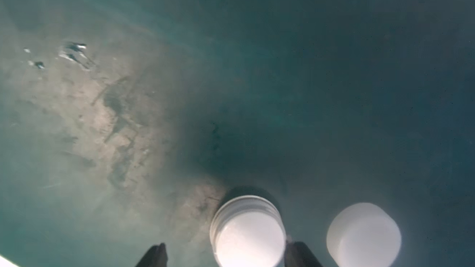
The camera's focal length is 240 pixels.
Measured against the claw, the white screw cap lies right.
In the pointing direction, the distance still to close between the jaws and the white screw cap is 2.3 centimetres.
